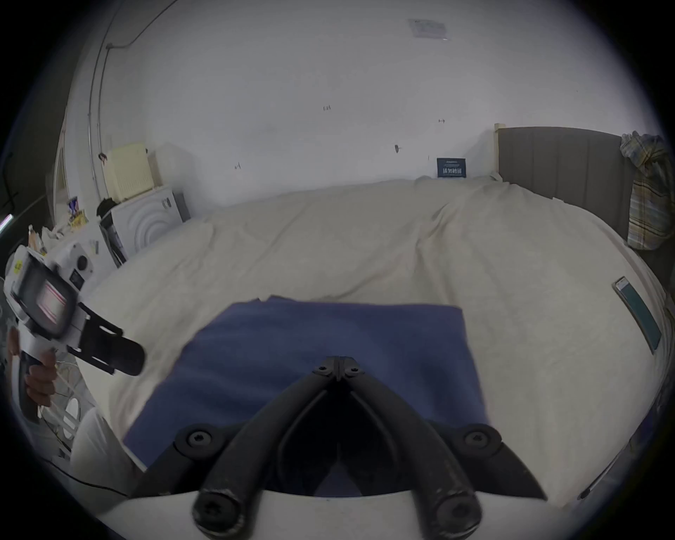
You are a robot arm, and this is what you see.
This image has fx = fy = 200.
Operator: From this vantage point, how far off is pixel (298, 146) (centimetres)? A rough figure will do. Write numbers in words.
Robot: Ninety-eight centimetres
Operator: Please estimate how far pixel (497, 285) lies from pixel (281, 155). Answer in centimetres. A rough figure will do. Write numbers in words.
Robot: One hundred twenty centimetres
Operator: For my depth test, please say which of pixel (187, 207) and pixel (307, 131) is the farther object.
Robot: Pixel (187, 207)
Operator: What depth would a depth sensor at the camera report for pixel (497, 285) (centimetres)? A rough figure will do. Write numbers in words.
Robot: Nineteen centimetres
Operator: I'm trying to figure out if pixel (498, 231) or pixel (212, 171) is closer to the camera. Which?
Robot: Pixel (498, 231)
Operator: What's the depth to pixel (281, 155) (centimetres)? A rough figure will do. Write numbers in words.
Robot: One hundred two centimetres
Operator: How much is the distance from pixel (212, 171) to pixel (307, 131) (centimetres)? A rough figure will do. Write numbers in words.
Robot: Seventy-five centimetres
